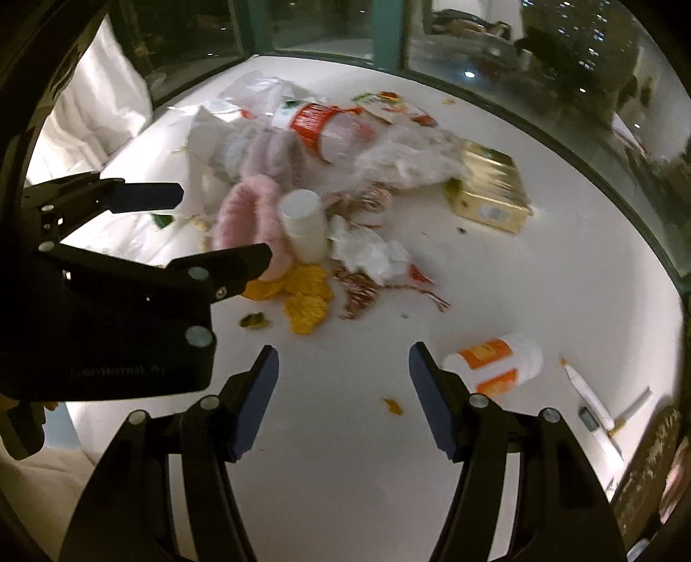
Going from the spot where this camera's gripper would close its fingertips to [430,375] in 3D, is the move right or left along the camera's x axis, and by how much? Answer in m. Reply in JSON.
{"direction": "right", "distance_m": 0.032}

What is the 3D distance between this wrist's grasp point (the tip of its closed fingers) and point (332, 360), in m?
0.07

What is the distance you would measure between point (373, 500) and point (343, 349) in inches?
4.71

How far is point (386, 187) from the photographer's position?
0.791 ft

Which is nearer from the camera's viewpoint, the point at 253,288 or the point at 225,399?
the point at 225,399

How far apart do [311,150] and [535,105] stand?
417mm

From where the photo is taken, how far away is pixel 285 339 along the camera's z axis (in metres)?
0.20

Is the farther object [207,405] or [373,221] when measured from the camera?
[373,221]

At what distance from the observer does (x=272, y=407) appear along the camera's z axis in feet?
0.58

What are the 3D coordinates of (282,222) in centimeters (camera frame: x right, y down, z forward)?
(-4.5, -4.8, 19.2)

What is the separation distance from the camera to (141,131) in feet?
1.35

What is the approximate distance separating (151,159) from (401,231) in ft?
0.89

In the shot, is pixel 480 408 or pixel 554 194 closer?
pixel 480 408

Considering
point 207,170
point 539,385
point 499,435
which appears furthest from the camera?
point 207,170

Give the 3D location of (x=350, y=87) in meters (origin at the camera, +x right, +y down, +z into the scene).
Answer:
(0.015, -0.374, 0.394)

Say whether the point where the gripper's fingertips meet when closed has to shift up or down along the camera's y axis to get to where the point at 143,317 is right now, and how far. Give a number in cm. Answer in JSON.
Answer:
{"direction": "up", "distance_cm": 2.8}

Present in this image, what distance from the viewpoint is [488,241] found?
232mm

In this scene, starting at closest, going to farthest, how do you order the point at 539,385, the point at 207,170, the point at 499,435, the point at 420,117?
1. the point at 499,435
2. the point at 539,385
3. the point at 207,170
4. the point at 420,117

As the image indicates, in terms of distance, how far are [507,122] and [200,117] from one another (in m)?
0.50

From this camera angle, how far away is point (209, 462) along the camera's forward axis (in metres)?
0.05

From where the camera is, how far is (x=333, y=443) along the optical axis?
16.4 centimetres

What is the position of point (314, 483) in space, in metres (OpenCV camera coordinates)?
(-0.020, 0.140, 0.150)

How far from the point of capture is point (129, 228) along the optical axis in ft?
0.87

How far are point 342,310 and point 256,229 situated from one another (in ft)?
0.32

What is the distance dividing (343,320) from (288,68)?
25.51 inches

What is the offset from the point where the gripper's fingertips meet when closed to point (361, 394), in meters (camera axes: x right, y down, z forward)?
(0.013, 0.040, 0.050)

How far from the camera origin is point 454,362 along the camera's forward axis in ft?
0.53
